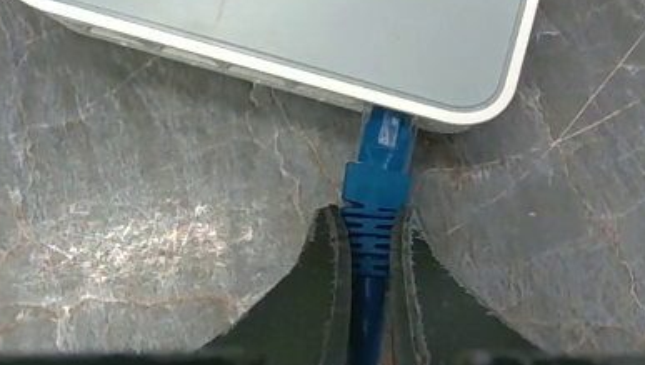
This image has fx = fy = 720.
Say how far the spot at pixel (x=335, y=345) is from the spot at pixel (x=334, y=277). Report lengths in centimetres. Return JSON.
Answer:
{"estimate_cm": 2.4}
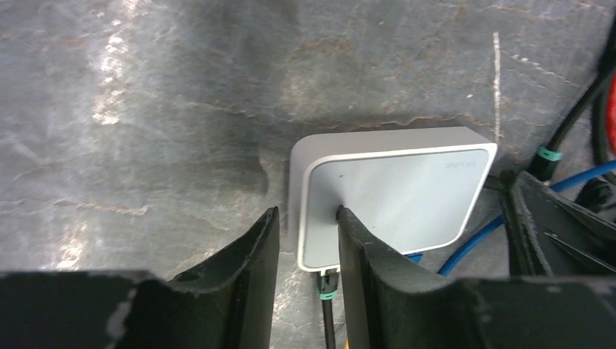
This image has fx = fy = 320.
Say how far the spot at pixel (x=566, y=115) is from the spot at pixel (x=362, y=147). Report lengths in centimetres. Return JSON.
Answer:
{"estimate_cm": 15.1}
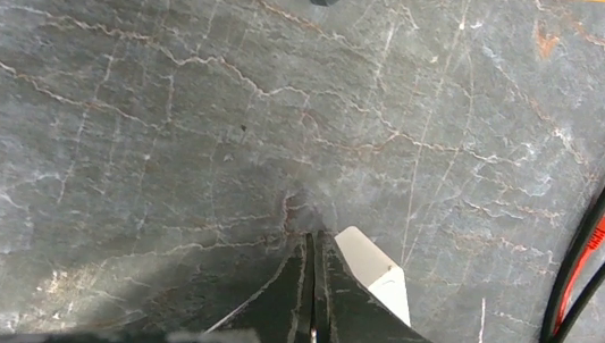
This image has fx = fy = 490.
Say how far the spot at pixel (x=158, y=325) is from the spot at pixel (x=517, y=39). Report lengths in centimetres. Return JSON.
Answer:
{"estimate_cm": 17.6}
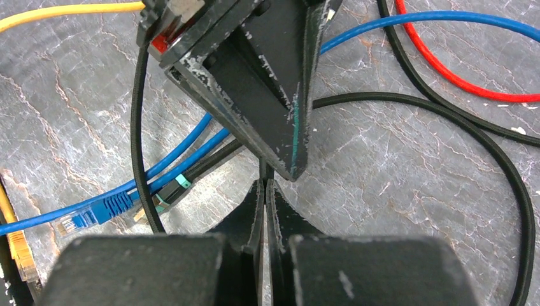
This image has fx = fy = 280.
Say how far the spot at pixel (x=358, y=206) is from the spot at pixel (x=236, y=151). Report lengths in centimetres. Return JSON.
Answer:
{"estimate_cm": 9.6}
